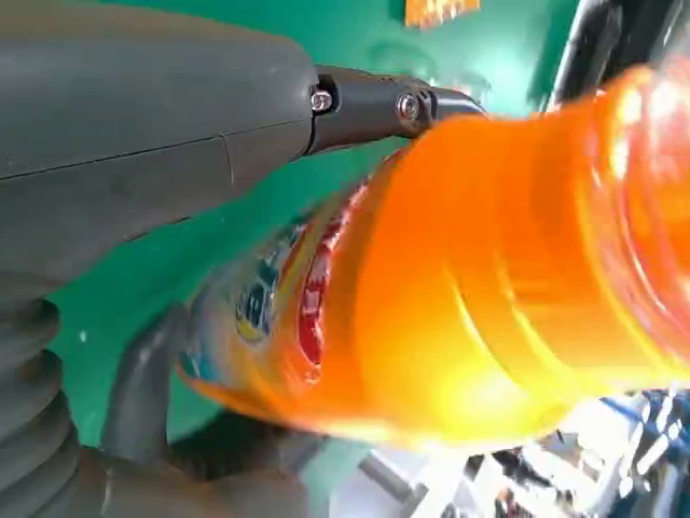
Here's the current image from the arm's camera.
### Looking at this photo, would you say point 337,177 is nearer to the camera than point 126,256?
Nope.

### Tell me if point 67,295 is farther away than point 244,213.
Nope.

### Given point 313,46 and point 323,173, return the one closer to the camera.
point 313,46

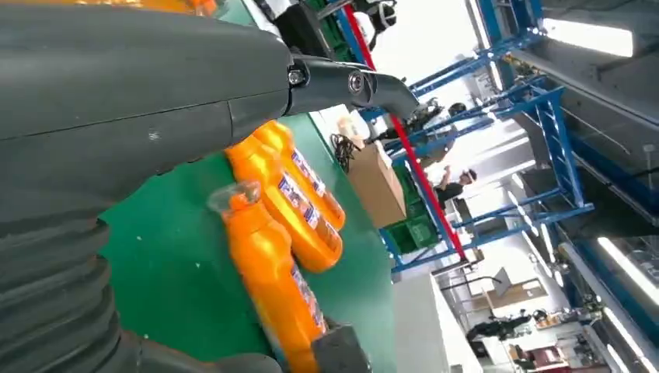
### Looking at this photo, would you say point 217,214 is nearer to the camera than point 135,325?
Nope.

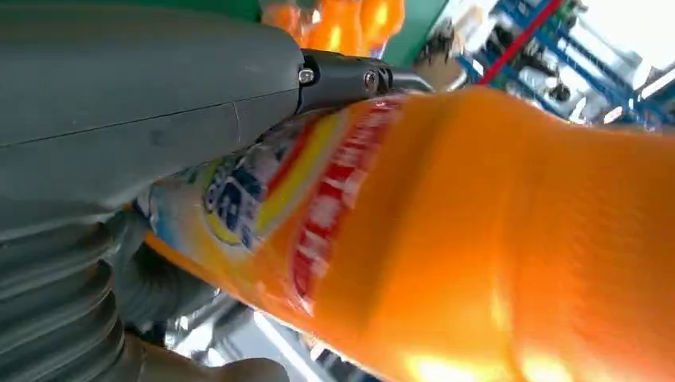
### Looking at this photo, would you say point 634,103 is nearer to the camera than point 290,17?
Nope.

